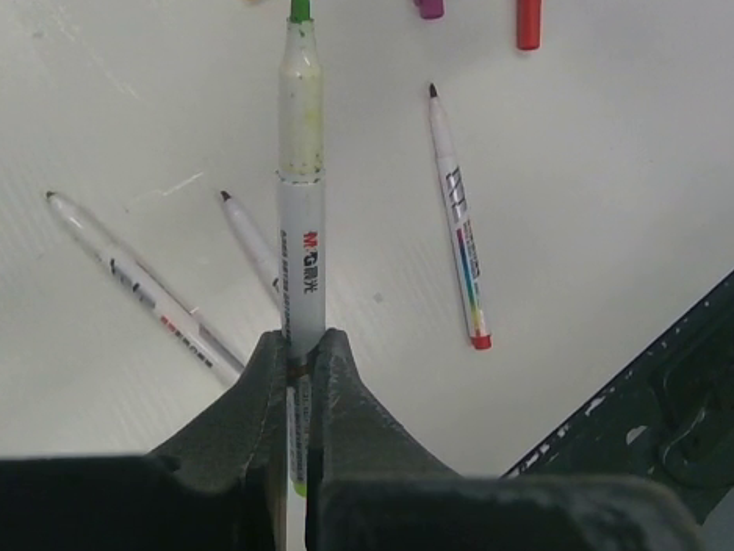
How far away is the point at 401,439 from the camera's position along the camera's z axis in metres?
0.088

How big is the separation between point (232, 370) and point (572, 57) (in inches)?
9.86

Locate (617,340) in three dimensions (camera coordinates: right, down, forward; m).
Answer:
(0.151, 0.039, 0.375)

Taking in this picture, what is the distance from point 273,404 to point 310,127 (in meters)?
0.049

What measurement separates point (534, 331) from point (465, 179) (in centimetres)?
9.5

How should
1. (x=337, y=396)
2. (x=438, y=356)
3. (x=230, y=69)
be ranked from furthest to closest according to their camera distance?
(x=438, y=356) > (x=230, y=69) > (x=337, y=396)

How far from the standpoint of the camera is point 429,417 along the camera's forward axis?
1.027ft

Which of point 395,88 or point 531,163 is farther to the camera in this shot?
point 531,163

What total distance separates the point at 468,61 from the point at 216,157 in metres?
0.141

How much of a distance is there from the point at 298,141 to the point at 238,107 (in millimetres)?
156

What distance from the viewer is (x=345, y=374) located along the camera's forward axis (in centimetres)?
11.4

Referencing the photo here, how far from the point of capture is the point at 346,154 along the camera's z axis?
27.8 cm

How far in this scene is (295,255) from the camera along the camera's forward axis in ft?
0.399

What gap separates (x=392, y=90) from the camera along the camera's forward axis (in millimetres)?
286

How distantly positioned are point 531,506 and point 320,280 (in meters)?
0.095

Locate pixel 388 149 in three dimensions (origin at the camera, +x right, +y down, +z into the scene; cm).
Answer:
(1.0, -6.0, 28.8)

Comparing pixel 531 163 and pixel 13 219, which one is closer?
pixel 13 219

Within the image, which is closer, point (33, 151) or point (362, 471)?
point (362, 471)

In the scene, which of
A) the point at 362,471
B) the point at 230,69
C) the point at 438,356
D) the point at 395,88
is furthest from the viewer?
the point at 438,356

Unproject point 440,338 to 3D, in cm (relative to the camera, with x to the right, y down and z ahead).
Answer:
(3.7, 3.2, 31.2)

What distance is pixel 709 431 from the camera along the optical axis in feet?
1.335

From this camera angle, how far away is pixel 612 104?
357mm

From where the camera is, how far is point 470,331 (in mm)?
316
